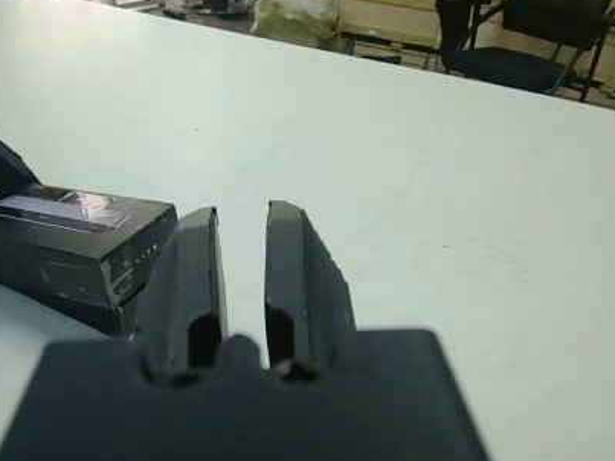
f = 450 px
distance camera to pixel (527, 161) = 434 mm
spatial distance pixel (188, 78) to pixel (527, 161) = 362 mm
pixel (580, 348) / pixel (167, 5) distance = 4201 mm
farther item, pixel (61, 254) vs pixel (524, 46) = pixel (524, 46)
larger camera distance pixel (417, 150) or pixel (188, 78) = pixel (188, 78)
pixel (580, 348) range from camera = 242 mm
pixel (61, 254) to pixel (417, 150) dist = 324 mm
